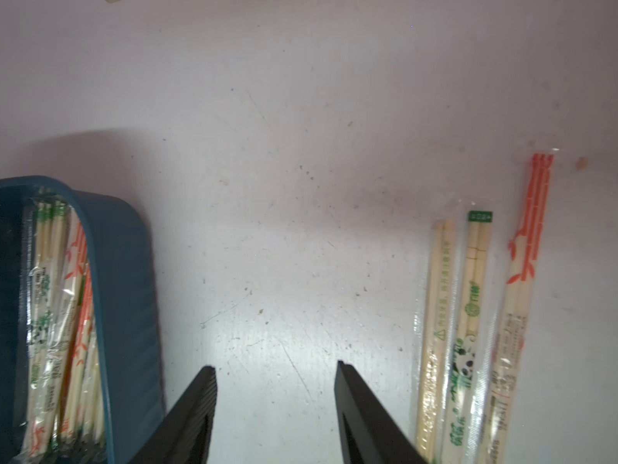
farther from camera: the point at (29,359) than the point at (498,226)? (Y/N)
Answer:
Y
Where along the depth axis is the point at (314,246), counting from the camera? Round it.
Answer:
19 centimetres
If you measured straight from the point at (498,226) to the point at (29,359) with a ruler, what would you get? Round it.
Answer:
41 centimetres
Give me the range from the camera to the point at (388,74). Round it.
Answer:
18 centimetres
